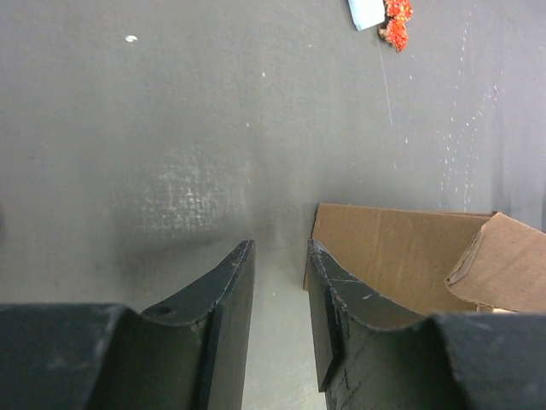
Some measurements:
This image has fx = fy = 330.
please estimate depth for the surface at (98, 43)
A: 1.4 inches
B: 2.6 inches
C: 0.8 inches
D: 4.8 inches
D
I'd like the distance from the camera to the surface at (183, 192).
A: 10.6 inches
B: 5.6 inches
B
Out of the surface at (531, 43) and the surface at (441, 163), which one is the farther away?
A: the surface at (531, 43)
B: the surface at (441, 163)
A
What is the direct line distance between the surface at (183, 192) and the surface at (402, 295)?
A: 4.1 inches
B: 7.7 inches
A
